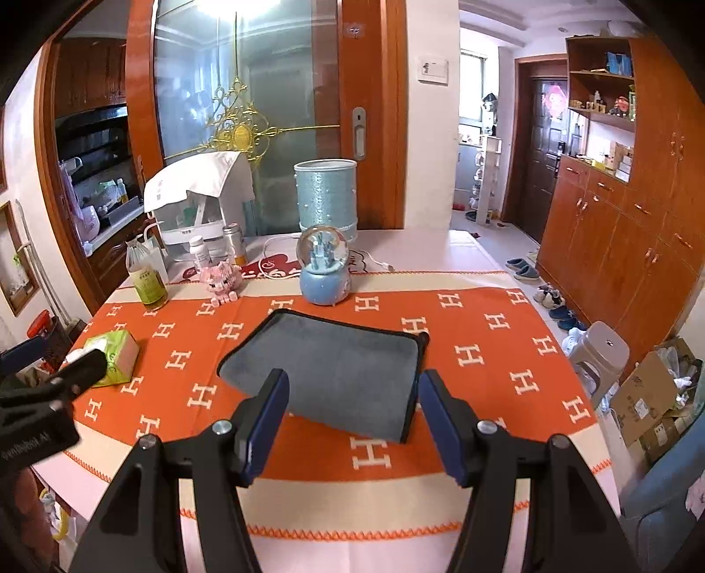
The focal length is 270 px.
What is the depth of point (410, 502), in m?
0.25
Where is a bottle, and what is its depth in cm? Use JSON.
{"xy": [148, 283], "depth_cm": 48.7}
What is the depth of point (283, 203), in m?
0.81
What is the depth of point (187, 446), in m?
0.07
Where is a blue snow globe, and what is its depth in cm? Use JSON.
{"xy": [321, 247], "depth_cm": 48.5}
